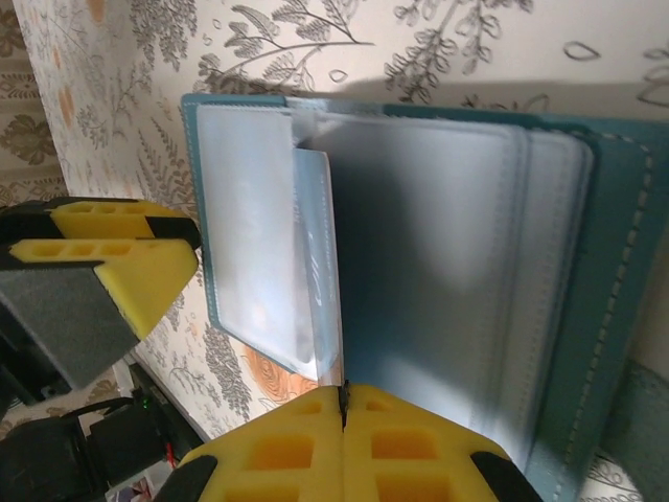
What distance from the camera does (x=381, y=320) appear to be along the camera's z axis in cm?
11.4

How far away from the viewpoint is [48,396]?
16.4 cm

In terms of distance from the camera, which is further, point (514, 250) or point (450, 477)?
point (514, 250)

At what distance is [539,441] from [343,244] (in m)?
0.068

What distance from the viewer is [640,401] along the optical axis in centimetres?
7.4

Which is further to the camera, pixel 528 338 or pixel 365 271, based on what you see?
pixel 365 271

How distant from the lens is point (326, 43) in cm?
11.1

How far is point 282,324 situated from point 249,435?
8.3 cm

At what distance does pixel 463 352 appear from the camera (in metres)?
0.097

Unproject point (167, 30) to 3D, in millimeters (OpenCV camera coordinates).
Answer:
(-77, -100, 184)

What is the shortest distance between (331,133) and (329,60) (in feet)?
0.068

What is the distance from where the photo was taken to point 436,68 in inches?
3.46

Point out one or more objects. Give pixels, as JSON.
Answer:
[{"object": "clear sleeve", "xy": [315, 263]}]

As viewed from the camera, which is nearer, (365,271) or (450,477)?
(450,477)

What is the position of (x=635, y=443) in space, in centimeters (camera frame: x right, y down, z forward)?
(5.7, 3.7, 7.7)

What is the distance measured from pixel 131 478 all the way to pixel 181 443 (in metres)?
0.078

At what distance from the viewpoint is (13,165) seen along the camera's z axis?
1.835ft

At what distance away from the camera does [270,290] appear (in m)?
0.152
